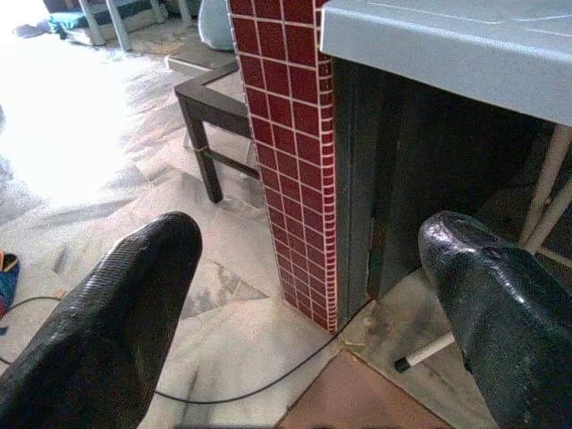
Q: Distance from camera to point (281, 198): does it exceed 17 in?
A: Yes
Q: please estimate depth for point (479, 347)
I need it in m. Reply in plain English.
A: Point (479, 347) lies at roughly 0.074 m from the camera.
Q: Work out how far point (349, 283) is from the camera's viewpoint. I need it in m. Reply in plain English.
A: Relative to the camera, point (349, 283) sits at a depth of 0.797 m.
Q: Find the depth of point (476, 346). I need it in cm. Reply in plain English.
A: Seen from the camera, point (476, 346) lies at a depth of 7.5 cm.
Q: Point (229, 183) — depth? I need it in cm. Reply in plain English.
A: In camera coordinates, point (229, 183) has a depth of 131.5 cm.
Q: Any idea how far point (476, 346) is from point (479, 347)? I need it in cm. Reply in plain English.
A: The actual distance between point (476, 346) and point (479, 347) is close to 0.1 cm.
